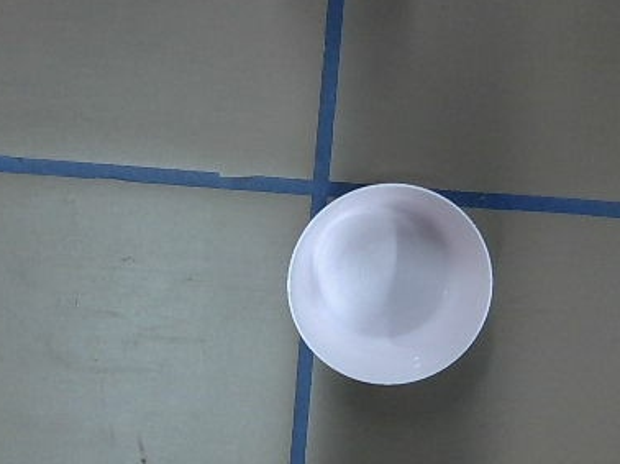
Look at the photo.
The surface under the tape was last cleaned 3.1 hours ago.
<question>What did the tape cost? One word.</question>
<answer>Unknown</answer>
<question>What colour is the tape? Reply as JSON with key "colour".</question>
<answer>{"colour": "blue"}</answer>
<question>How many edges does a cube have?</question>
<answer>A cube has 12 edges.</answer>
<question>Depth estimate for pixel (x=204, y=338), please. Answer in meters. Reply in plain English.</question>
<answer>From where the picture was taken, pixel (x=204, y=338) is about 0.490 meters away.</answer>
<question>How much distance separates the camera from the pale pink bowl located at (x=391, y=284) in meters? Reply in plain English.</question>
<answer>The scene depth at the pale pink bowl located at (x=391, y=284) is 0.479 meters.</answer>
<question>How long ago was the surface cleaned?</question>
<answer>The surface was last cleaned 3.1 hours ago.</answer>
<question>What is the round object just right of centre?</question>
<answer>A whitish bowl</answer>
